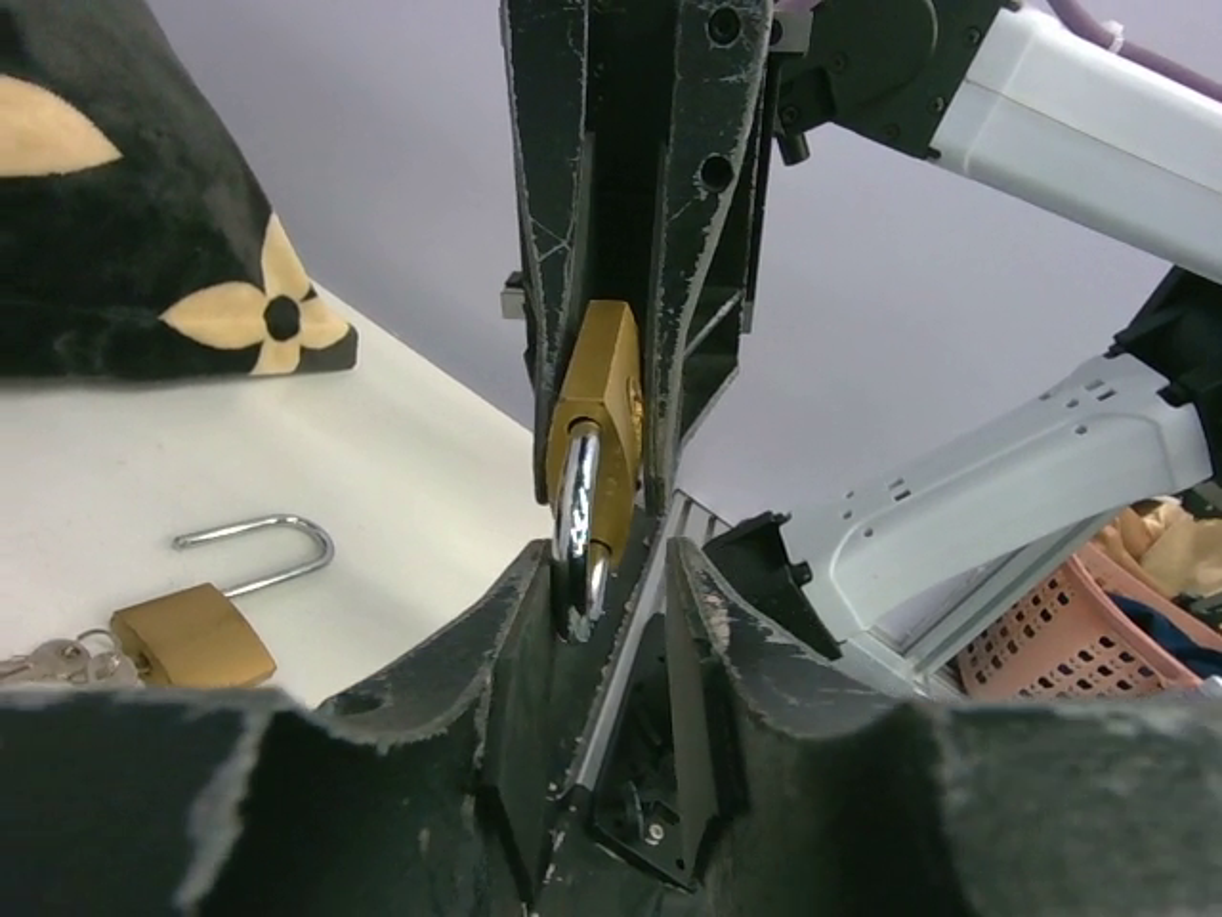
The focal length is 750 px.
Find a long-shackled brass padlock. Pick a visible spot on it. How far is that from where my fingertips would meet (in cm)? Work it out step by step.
Where the fingertips would meet: pixel (610, 553), depth ≈ 14.9 cm
Long-shackled brass padlock: pixel (600, 409), depth ≈ 14.3 cm
Forward = object depth - fingertip depth = 14.3 - 14.9 = -0.6 cm
Right of the fingertips ≈ -0.2 cm
Down from the fingertips ≈ -2.8 cm
Straight-line distance = √(forward² + right² + down²) = √((-0.6)² + (-0.2)² + (-2.8)²) = 2.9 cm
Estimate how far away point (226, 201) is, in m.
0.447
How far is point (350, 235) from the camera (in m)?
0.715
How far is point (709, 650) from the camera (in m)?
0.090
